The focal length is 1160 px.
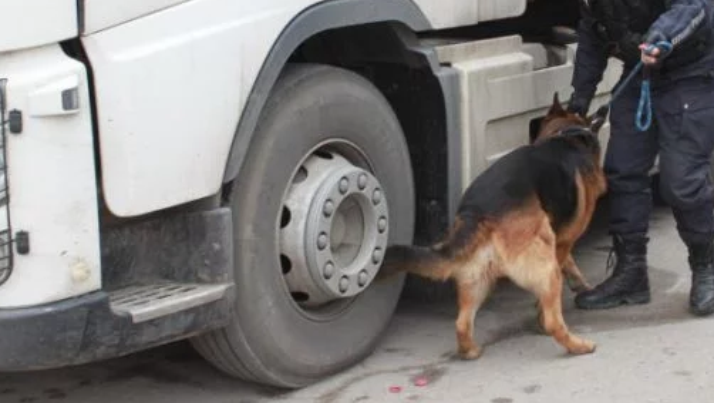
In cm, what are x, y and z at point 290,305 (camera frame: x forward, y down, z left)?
(404, 36, 23)

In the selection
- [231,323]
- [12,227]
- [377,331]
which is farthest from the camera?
[377,331]

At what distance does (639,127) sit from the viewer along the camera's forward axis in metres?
4.83

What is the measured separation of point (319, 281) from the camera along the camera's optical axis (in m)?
3.99

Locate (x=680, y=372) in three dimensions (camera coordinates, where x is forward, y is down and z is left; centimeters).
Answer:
(426, 63, -119)

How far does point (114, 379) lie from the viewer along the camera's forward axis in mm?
4493

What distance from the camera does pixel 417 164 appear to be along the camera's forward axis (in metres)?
4.65

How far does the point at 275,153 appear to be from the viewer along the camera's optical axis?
3862mm

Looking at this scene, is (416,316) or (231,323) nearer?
(231,323)

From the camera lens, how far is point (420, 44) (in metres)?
4.43

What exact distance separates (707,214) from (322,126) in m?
1.81

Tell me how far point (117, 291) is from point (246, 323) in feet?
1.64

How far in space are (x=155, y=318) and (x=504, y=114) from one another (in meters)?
1.95

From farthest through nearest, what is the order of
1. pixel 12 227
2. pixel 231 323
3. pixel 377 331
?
pixel 377 331
pixel 231 323
pixel 12 227

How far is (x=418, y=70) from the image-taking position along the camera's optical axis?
4.46 metres

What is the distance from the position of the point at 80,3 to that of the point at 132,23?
0.56ft

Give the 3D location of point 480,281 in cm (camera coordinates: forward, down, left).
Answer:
(432, 30, -46)

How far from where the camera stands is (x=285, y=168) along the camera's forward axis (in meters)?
3.91

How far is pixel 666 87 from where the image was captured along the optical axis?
4.71 m

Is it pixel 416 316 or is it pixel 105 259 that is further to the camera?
pixel 416 316

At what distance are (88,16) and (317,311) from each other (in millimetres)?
1499

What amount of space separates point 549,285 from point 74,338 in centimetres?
184

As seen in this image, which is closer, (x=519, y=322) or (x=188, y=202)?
(x=188, y=202)
